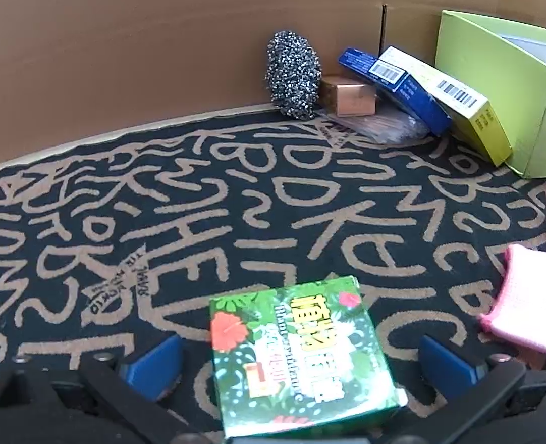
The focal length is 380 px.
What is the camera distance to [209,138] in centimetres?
28.3

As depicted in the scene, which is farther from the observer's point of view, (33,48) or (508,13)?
(508,13)

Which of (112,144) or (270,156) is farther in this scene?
(112,144)

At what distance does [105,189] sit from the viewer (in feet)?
0.791

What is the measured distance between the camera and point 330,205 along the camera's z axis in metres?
0.218

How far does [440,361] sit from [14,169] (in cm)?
34.8

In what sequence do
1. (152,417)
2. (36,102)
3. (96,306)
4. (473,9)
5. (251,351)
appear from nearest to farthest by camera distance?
(152,417) < (251,351) < (96,306) < (36,102) < (473,9)

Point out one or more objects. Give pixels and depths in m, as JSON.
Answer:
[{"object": "yellow box", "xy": [459, 106], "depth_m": 0.215}, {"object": "copper-coloured block", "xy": [348, 97], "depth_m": 0.268}, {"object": "blue box", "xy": [392, 84], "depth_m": 0.228}, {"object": "steel scourer", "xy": [292, 74], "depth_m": 0.286}, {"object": "green floral box", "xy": [298, 354], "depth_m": 0.118}]

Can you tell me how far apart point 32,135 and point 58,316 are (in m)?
0.218

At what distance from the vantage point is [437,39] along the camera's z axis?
0.321 m

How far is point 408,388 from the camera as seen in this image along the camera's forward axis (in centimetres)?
13.1

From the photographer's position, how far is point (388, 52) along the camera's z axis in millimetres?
285

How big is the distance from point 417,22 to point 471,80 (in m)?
0.084

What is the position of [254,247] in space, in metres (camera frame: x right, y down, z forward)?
(-0.010, 0.013, 0.195)

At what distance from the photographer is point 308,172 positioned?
0.800 feet

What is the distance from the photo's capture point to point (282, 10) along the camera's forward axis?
281 mm

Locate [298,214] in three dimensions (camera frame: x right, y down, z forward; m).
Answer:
(0.014, -0.004, 0.213)

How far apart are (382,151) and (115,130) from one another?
23.3cm
